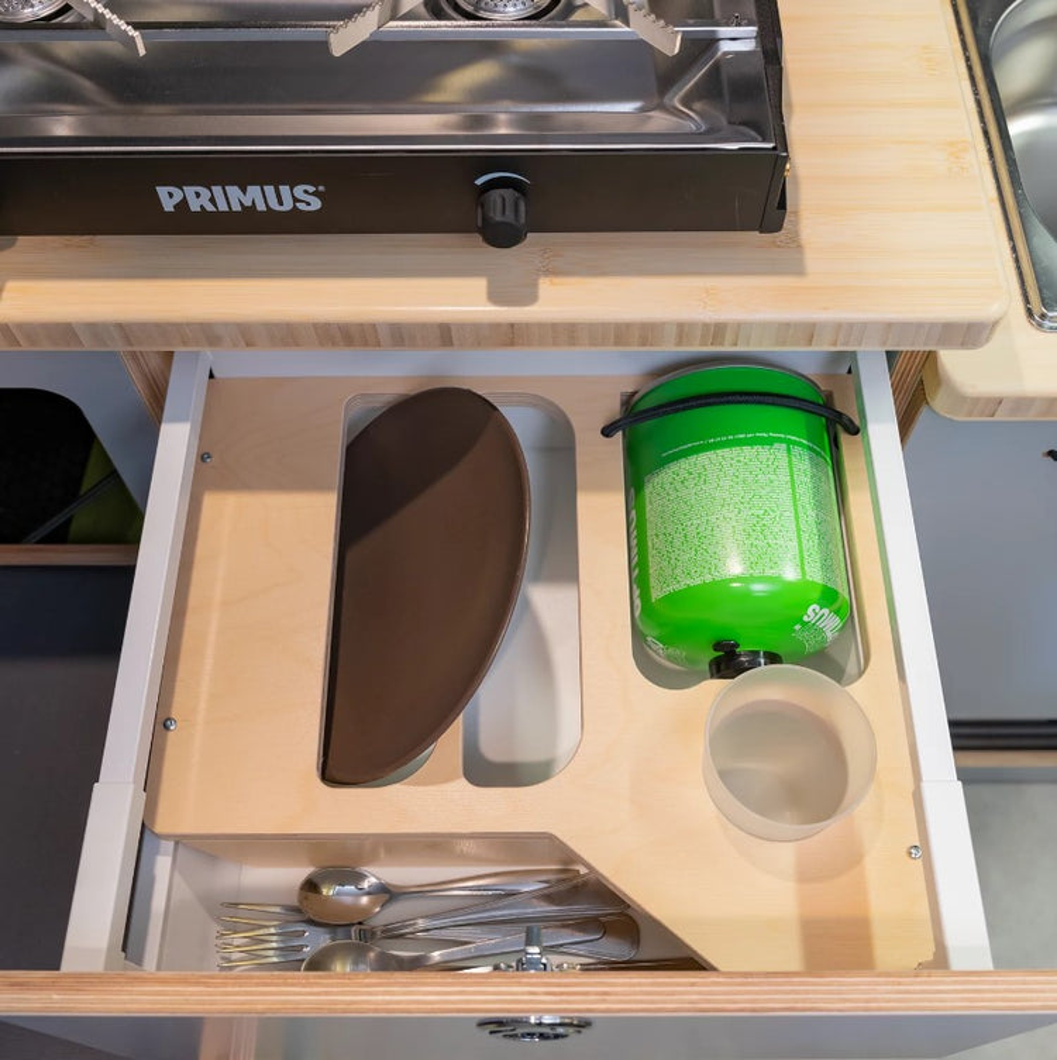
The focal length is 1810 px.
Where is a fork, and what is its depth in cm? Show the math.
Location: (481, 912)
Endpoints: (221, 921), (622, 901)
Apparent span = √((622 − 221)² + (921 − 901)²) = 401 px
Real span ≈ 18.8 cm
Distance from the camera = focal length × real span / apparent span = 1810 × 18.8 / 401 = 84.9 cm
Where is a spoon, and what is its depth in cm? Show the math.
Location: (415, 962)
Endpoints: (302, 964), (581, 936)
Apparent span = √((581 − 302)² + (964 − 936)²) = 280 px
Real span ≈ 13.0 cm
Distance from the camera = focal length × real span / apparent span = 1810 × 13.0 / 280 = 84.0 cm
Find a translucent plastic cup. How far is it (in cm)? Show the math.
Location: (787, 753)
Endpoints: (732, 681), (839, 819)
Apparent span = √((839 − 732)² + (819 − 681)²) = 175 px
Real span ≈ 7.9 cm
Distance from the camera = focal length × real span / apparent span = 1810 × 7.9 / 175 = 81.7 cm
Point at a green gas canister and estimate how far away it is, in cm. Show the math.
Location: (734, 516)
Endpoints: (723, 364), (743, 671)
Apparent span = √((743 − 723)² + (671 − 364)²) = 308 px
Real span ≈ 13.8 cm
Distance from the camera = focal length × real span / apparent span = 1810 × 13.8 / 308 = 81.1 cm
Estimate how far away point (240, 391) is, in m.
0.886
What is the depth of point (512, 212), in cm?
72.1
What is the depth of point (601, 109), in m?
0.730
